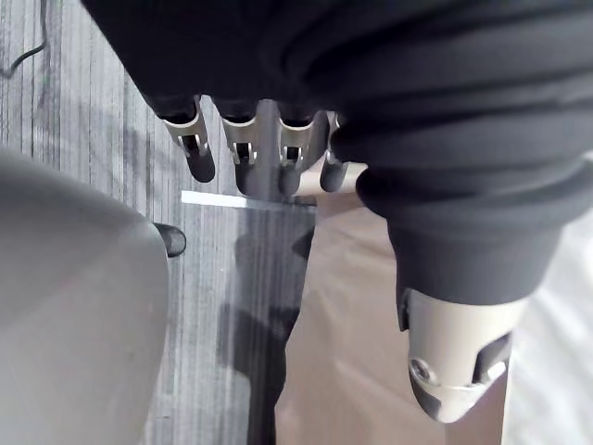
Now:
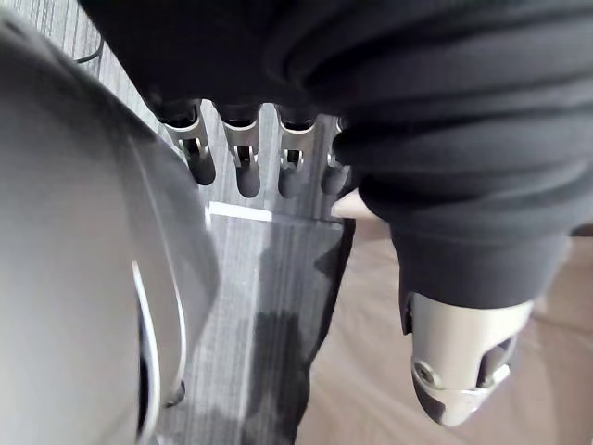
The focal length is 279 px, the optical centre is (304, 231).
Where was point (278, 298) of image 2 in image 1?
[257, 284]
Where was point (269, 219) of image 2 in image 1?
[243, 205]
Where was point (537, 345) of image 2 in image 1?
hidden
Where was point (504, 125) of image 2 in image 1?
on the gripper
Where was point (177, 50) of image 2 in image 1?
on the gripper
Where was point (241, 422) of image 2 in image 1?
[229, 404]
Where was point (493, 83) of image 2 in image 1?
on the gripper
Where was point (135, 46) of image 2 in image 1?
on the gripper
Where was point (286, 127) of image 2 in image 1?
on the gripper
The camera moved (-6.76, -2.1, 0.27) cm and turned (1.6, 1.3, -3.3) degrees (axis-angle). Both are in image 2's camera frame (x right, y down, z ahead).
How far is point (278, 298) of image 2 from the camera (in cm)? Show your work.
Match in image 1: (257, 284)
Lens distortion: small
Without the rotation = (257, 284) rotated by (-1.6, -1.3, 3.3) degrees = (247, 289)
Parallax in x = 247 − 278 = -31 px
Pixels from centre = 247 − 304 = -57 px
Depth = (focal length × move right − pixels from centre × move ahead) ÷ parallax = (279 × (-6.76) − (-57) × 0.27) ÷ (-31) = (-1886.04 − (-15.39)) ÷ (-31) = -1870.65 ÷ (-31) = 60.3 cm
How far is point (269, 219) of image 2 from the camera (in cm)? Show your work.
Match in image 1: (243, 205)
Lens distortion: small
Without the rotation = (243, 205) rotated by (-1.6, -1.3, 3.3) degrees = (238, 209)
Parallax in x = 238 − 269 = -31 px
Pixels from centre = 238 − 304 = -66 px
Depth = (focal length × move right − pixels from centre × move ahead) ÷ parallax = (279 × (-6.76) − (-66) × 0.27) ÷ (-31) = (-1886.04 − (-17.82)) ÷ (-31) = -1868.22 ÷ (-31) = 60.3 cm
